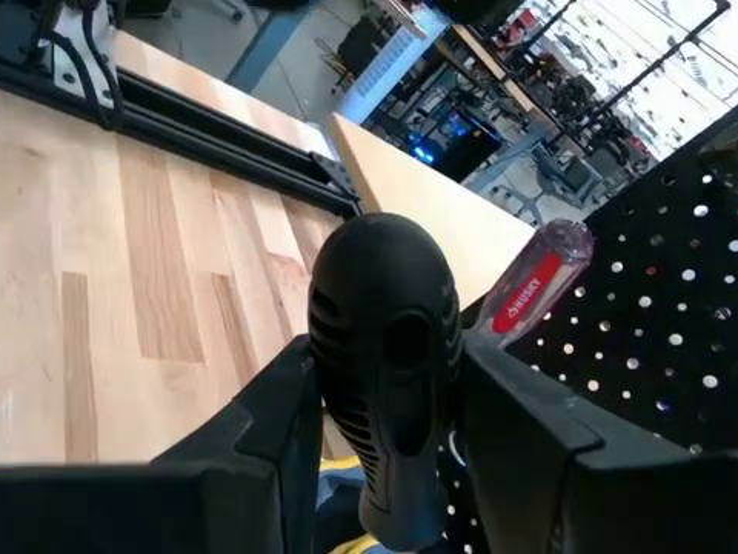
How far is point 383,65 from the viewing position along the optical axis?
2353mm

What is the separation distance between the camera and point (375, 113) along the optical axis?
3.299 metres

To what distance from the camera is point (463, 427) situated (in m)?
0.092

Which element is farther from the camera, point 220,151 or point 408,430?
point 220,151

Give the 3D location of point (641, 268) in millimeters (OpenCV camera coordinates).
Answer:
(158, -5, 302)

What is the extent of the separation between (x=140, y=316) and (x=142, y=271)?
39 mm

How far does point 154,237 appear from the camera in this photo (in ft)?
1.188

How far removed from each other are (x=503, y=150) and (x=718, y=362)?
11.586 ft

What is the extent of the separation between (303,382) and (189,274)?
1.015 feet

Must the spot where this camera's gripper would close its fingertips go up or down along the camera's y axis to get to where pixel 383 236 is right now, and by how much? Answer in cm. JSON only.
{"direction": "up", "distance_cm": 2.5}

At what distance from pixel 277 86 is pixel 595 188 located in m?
2.751

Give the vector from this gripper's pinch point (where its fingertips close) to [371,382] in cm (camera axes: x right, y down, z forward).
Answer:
(-0.2, 0.0, -2.4)

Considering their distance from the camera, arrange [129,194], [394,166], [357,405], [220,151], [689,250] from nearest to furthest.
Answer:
1. [357,405]
2. [689,250]
3. [129,194]
4. [220,151]
5. [394,166]

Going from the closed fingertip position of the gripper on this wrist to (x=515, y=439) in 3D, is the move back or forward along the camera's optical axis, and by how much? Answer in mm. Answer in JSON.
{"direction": "back", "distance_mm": 36}

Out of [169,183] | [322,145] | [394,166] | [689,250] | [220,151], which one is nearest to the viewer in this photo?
[689,250]

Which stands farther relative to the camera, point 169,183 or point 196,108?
point 196,108

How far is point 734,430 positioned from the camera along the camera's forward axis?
260mm

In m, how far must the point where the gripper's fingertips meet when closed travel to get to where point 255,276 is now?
0.323

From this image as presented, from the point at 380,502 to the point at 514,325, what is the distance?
175mm

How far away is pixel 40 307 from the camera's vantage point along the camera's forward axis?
0.266 m

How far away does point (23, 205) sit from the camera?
0.298 metres

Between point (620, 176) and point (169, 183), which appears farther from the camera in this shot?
point (620, 176)

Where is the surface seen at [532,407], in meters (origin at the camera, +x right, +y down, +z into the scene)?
(0.023, 0.019, 0.074)

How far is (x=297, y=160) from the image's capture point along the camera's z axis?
0.575 meters

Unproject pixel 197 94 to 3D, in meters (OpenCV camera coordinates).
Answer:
(-0.187, -0.199, 0.531)

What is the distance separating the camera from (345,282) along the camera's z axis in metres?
0.083

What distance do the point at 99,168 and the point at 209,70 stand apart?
2.123 m
